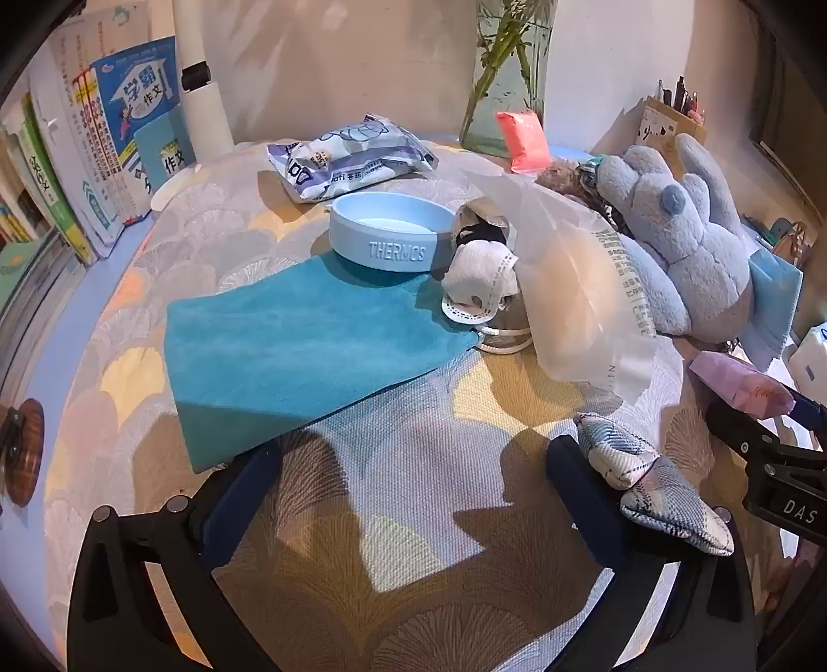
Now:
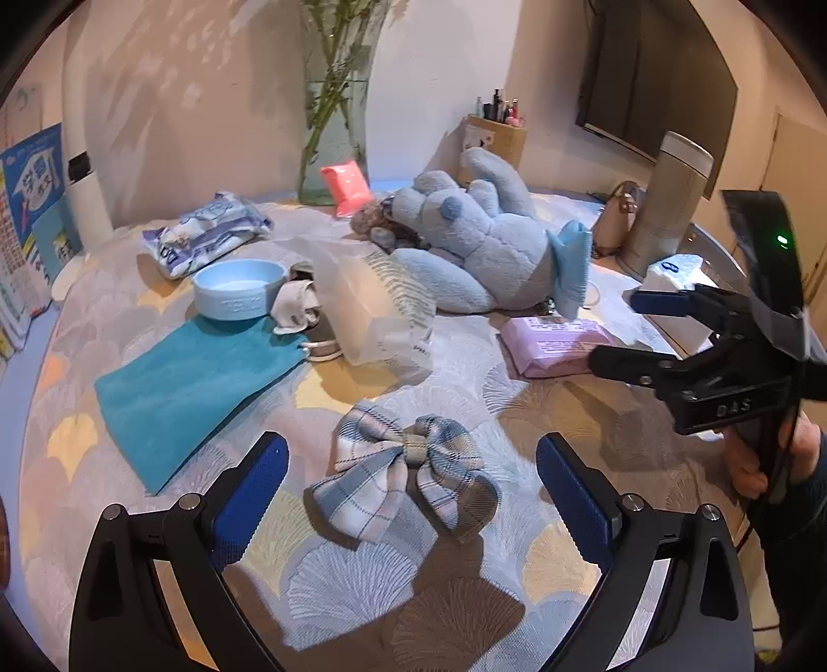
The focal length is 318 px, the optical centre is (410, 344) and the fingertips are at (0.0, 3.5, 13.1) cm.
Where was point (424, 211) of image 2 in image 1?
[636, 193]
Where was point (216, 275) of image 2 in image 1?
[363, 206]
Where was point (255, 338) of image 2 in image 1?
[407, 300]
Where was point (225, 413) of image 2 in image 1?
[351, 398]
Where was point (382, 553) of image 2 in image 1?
[508, 626]
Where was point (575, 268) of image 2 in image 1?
[781, 312]
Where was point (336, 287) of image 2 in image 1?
[548, 262]
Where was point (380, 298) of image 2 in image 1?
[614, 298]
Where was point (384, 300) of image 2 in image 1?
[619, 302]
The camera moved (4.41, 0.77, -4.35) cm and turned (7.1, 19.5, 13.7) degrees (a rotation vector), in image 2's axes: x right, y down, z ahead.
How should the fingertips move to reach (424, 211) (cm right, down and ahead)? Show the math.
Same point in image 1: (636, 193)
Lens distortion: too large to triangulate
Estimated depth ≈ 21.3 cm
Right of the camera ≈ 0.9 cm
Down from the camera ≈ -9.5 cm
From the fingertips = (right, down, depth) − fingertips = (0.9, -9.5, 21.3) − (0.0, 3.5, 13.1) = (0.9, -13.0, 8.2) cm
If I closed now, would that point be between the fingertips? no
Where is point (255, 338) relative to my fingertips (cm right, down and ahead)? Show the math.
Same point in image 1: (407, 300)
Lens distortion: too large to triangulate
Estimated depth ≈ 17.7 cm
Right of the camera ≈ -9.5 cm
Down from the camera ≈ -0.4 cm
From the fingertips = (right, down, depth) − fingertips = (-9.5, -0.4, 17.7) − (0.0, 3.5, 13.1) = (-9.5, -3.9, 4.6) cm
If I closed now, would that point be between the fingertips? no
